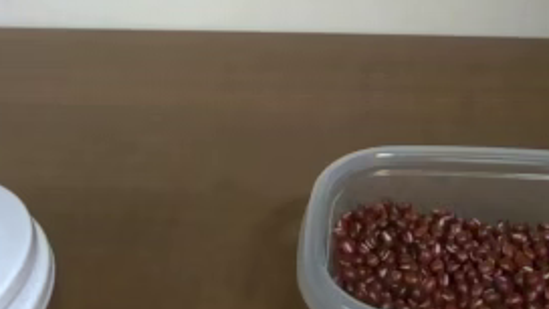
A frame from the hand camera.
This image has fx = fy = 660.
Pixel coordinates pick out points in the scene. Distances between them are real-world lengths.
The spot at [281, 73] and the spot at [459, 227]: distance? -> The spot at [281, 73] and the spot at [459, 227] sit about 28.1 centimetres from each other.
The spot at [388, 108] and the spot at [477, 136]: distance? -> The spot at [388, 108] and the spot at [477, 136] sit about 7.2 centimetres from each other.
The spot at [428, 73] and the spot at [184, 196]: distance? -> The spot at [428, 73] and the spot at [184, 196] sit about 24.5 centimetres from each other.
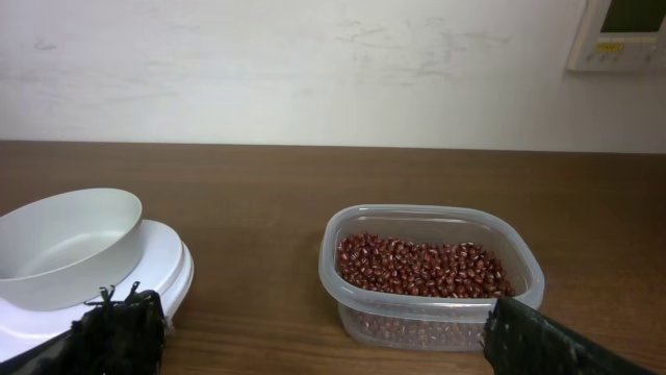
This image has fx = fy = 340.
The spot at [138, 264] and the spot at [589, 165]: distance? -> The spot at [138, 264] and the spot at [589, 165] sit about 66.7 centimetres from each other.
The spot at [270, 101] and the spot at [165, 253]: distance? -> The spot at [270, 101] and the spot at [165, 253] sit about 35.9 centimetres from each other.
The spot at [224, 81] and the spot at [53, 134]: distance? -> The spot at [224, 81] and the spot at [53, 134] sit about 37.4 centimetres from each other.
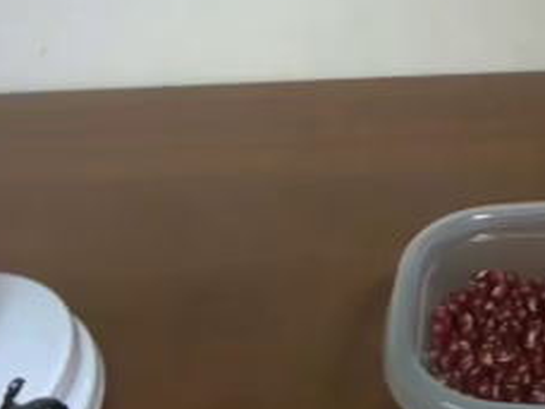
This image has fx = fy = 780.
The spot at [328, 314] and the spot at [354, 355]: distance? -> The spot at [328, 314] and the spot at [354, 355] sit about 3.2 centimetres from each other.
The spot at [371, 240] and the spot at [125, 357]: distance? -> The spot at [371, 240] and the spot at [125, 357] sit about 13.7 centimetres from each other.
The spot at [163, 202] and the spot at [68, 178]: distance? -> The spot at [163, 202] and the spot at [68, 178] sit about 8.2 centimetres from each other.
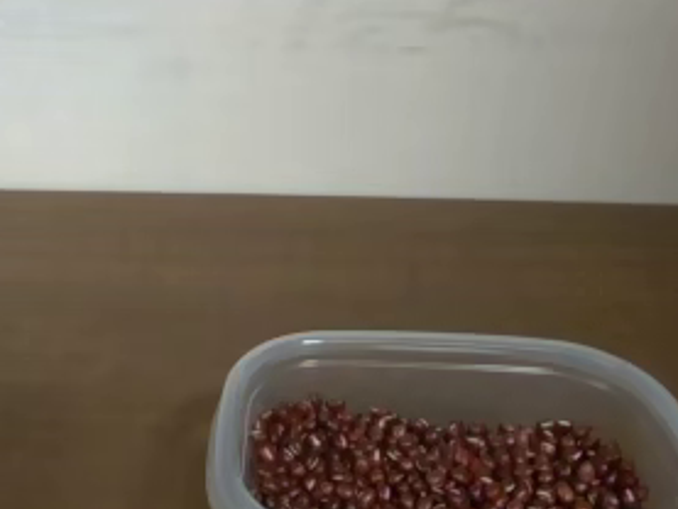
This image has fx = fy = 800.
The spot at [571, 368] and the spot at [33, 277]: distance? -> The spot at [571, 368] and the spot at [33, 277] sit about 33.6 centimetres from each other.
The spot at [458, 28] and the spot at [620, 329]: distance? -> The spot at [458, 28] and the spot at [620, 329] sit about 24.0 centimetres from each other.
The spot at [534, 165] and the spot at [167, 326]: distance? -> The spot at [534, 165] and the spot at [167, 326] sit about 32.3 centimetres from each other.
